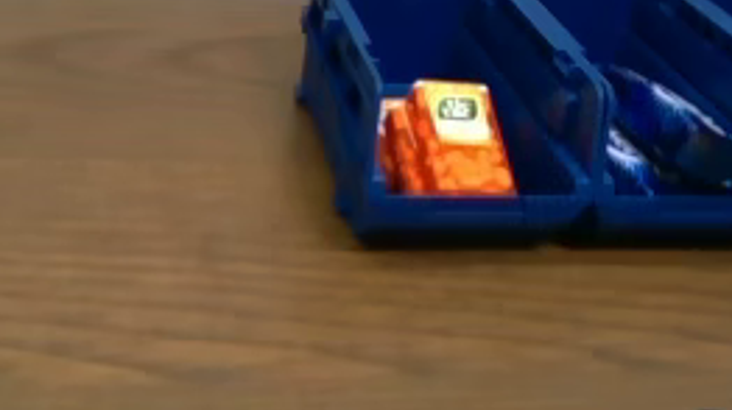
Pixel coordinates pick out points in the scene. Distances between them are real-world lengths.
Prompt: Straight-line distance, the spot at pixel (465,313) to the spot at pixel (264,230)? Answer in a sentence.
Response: Taking depth into account, the spot at pixel (465,313) and the spot at pixel (264,230) are 0.092 m apart.

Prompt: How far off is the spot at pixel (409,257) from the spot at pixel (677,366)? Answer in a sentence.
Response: The segment joining the spot at pixel (677,366) and the spot at pixel (409,257) has a length of 0.111 m.

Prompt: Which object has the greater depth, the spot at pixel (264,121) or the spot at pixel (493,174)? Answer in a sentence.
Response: Given the spot at pixel (264,121) and the spot at pixel (493,174), the farther one from the lens is the spot at pixel (264,121).

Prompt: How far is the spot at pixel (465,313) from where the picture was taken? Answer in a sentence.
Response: The spot at pixel (465,313) is at a depth of 0.383 m.

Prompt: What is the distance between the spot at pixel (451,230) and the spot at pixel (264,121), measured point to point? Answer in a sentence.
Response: As the crow flies, the spot at pixel (451,230) to the spot at pixel (264,121) is 0.126 m.

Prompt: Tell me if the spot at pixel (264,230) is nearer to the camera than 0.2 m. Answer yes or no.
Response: no

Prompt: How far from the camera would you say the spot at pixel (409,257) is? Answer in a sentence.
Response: From where the picture was taken, the spot at pixel (409,257) is about 0.405 m away.

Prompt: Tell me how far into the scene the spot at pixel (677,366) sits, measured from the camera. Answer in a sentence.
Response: The camera depth at the spot at pixel (677,366) is 0.381 m.

